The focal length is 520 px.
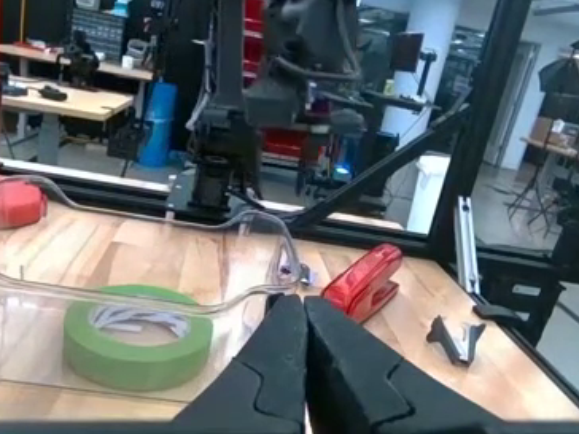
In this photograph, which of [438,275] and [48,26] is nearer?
[438,275]

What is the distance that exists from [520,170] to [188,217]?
13.010 ft

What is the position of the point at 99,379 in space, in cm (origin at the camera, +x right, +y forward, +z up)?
(-13.8, 36.0, -11.7)

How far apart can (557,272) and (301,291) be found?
0.487 metres

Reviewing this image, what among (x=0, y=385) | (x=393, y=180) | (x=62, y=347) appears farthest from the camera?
(x=393, y=180)

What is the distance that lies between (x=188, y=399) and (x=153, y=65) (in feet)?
14.489

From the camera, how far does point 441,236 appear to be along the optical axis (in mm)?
798

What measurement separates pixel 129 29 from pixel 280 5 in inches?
176.64

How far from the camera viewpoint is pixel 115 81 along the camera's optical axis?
431.6 centimetres

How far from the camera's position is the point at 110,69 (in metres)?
4.106

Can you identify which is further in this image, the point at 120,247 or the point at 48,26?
the point at 48,26

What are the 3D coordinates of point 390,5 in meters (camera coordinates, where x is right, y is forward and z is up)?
(0.849, 4.480, 1.794)

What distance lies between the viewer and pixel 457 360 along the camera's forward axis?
1.658 feet

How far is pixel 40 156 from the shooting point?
2210 mm

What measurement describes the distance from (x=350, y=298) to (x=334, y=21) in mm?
263

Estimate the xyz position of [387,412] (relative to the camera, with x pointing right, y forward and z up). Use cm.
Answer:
(1.2, 6.1, -2.3)

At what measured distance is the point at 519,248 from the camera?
0.892m

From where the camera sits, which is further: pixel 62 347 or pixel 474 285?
pixel 474 285

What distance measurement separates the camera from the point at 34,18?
14.198ft

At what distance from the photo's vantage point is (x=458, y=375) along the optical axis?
487 millimetres

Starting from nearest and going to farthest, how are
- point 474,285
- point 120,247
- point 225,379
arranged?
1. point 225,379
2. point 120,247
3. point 474,285

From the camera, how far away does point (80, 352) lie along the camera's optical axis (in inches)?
14.17

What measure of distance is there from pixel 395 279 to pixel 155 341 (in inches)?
15.02
